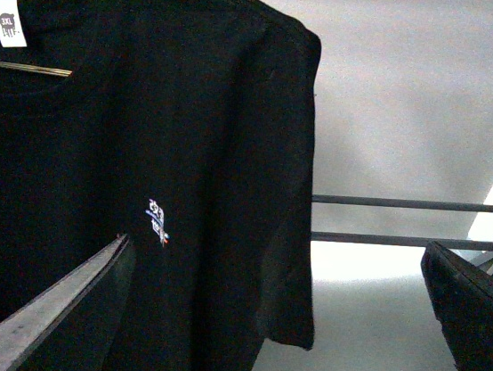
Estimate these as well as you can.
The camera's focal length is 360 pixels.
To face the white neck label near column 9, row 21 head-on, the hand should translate 15.5cm left and 4.4cm up.
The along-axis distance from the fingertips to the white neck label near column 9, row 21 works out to 16.1cm.
